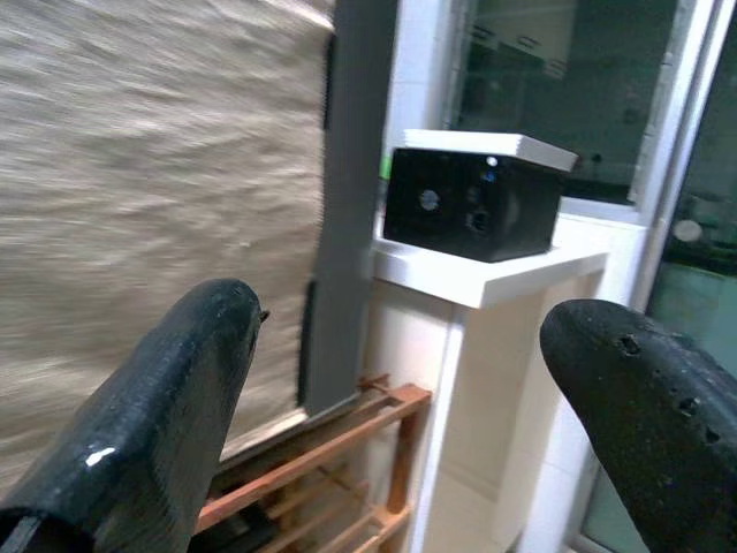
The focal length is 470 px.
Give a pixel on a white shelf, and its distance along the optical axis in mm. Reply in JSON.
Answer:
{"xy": [495, 277], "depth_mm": 544}

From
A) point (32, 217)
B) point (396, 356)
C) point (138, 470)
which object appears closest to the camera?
point (138, 470)

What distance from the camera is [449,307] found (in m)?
0.573

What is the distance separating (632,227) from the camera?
34.10 inches

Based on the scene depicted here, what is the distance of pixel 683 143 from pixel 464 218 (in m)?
0.546

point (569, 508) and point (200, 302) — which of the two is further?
point (569, 508)

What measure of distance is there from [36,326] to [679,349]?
301 mm

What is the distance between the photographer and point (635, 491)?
0.075m

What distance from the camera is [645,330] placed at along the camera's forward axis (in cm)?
7.6

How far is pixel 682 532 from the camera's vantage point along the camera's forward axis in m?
0.066

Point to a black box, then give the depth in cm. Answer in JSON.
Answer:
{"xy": [472, 202], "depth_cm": 61.8}

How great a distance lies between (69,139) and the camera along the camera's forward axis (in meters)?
0.253

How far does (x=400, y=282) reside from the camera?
0.595 meters

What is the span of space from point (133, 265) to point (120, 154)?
0.067m

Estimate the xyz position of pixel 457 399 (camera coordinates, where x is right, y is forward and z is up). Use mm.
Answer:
(119, 594, -163)

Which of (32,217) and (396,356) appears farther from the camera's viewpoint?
(396,356)

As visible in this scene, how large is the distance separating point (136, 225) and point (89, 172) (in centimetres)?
3.9

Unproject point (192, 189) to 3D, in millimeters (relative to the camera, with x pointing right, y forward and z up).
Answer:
(-112, 307, 53)

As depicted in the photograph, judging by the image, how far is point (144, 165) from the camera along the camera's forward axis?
0.283m
